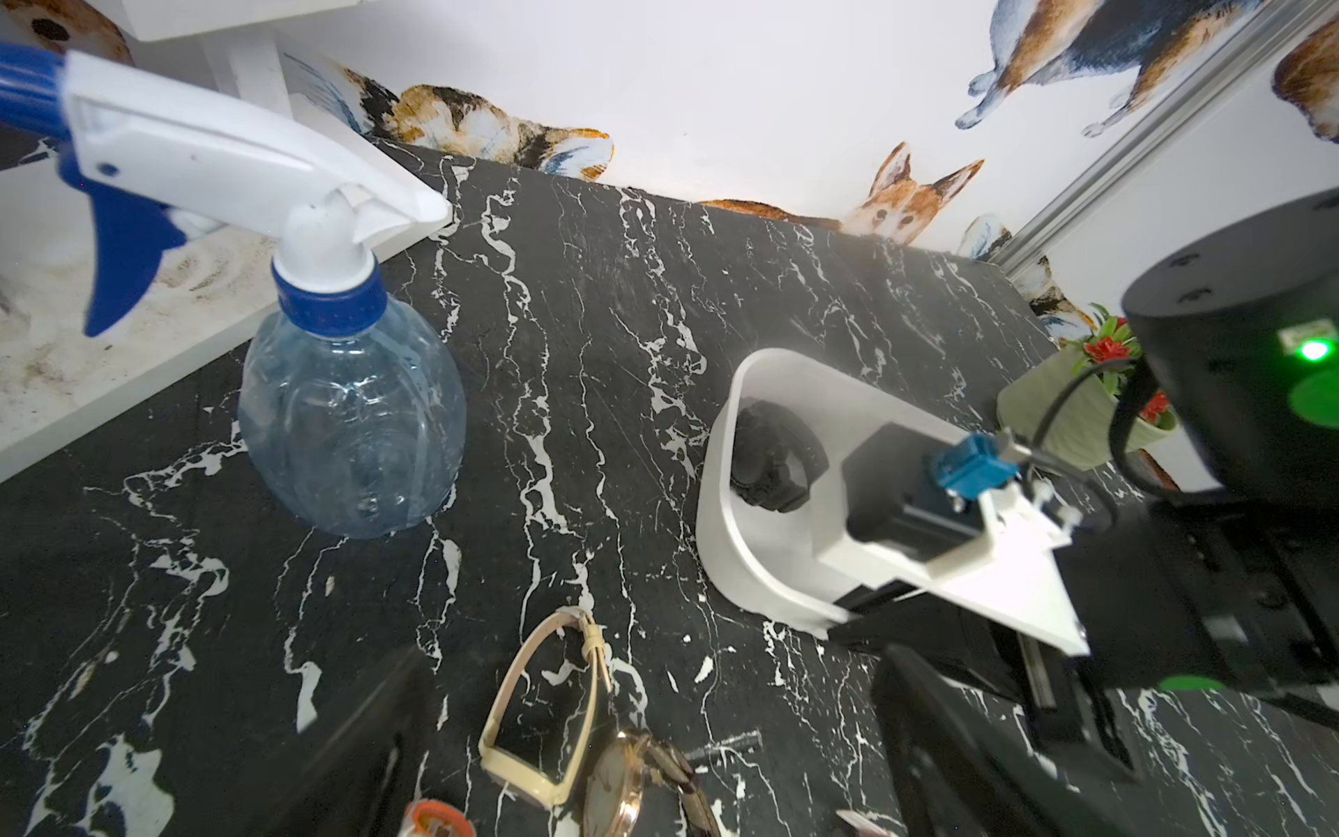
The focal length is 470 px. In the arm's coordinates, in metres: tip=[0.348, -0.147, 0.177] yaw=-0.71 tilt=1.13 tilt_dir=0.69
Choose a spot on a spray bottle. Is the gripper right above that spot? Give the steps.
Spray bottle: at (183, 161)
Going straight down, the gripper lands at: (537, 730)
Error right in the picture ≈ -0.120 m
Error up in the picture ≈ 0.091 m
Picture right, in the arm's axes = (cos(yaw), sin(yaw)) = (cos(-0.71), sin(-0.71)) = (0.758, -0.652)
Picture up, in the arm's axes = (-sin(yaw), cos(yaw)) = (0.652, 0.758)
Move = error right × picture right + error up × picture up = -0.120 × (0.758, -0.652) + 0.091 × (0.652, 0.758) = (-0.032, 0.147) m
Goal = tip + move = (0.348, -0.147) + (-0.032, 0.147) = (0.316, 0.000) m
Length of the move = √((-0.032)² + 0.147²) = 0.150 m
Lined up (within 0.02 m)? 0.150 ≥ 0.02, so no
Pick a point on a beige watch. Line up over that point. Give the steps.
Beige watch: at (518, 774)
Going straight down, the gripper lands at: (537, 730)
Error right in the picture ≈ -0.010 m
Error up in the picture ≈ -0.016 m
Picture right, in the arm's axes = (cos(yaw), sin(yaw)) = (cos(-0.71), sin(-0.71)) = (0.758, -0.652)
Picture up, in the arm's axes = (-sin(yaw), cos(yaw)) = (0.652, 0.758)
Move = error right × picture right + error up × picture up = -0.010 × (0.758, -0.652) + (-0.016) × (0.652, 0.758) = (-0.018, -0.006) m
Goal = tip + move = (0.348, -0.147) + (-0.018, -0.006) = (0.330, -0.153) m
Length of the move = √((-0.018)² + (-0.006)²) = 0.019 m
Lined up already (within 0.02 m)? 0.019 < 0.02, so yes
